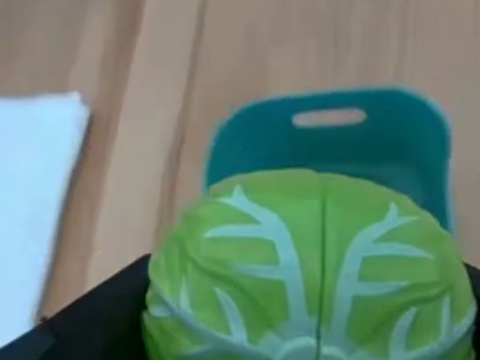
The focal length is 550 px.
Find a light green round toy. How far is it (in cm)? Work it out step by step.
Position in the image: (310, 315)
Edge pixels: (144, 318), (470, 335)
Apparent span = sqrt((470 - 144)^2 + (335 - 318)^2) = 326 px
Real span ≈ 4.8 cm
Distance from the camera = focal length * real span / apparent span = 550 * 4.8 / 326 = 8.1 cm
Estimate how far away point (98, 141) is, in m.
0.357
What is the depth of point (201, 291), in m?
0.078
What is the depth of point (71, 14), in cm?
40.5
